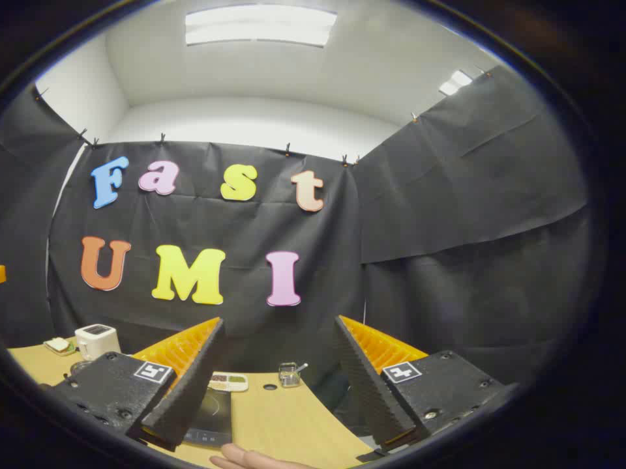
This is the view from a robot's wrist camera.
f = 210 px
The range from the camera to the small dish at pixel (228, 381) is 58.9cm.
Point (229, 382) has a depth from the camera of 57.8cm.
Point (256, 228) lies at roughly 104.4cm from the camera.
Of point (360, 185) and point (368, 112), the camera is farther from point (368, 112).
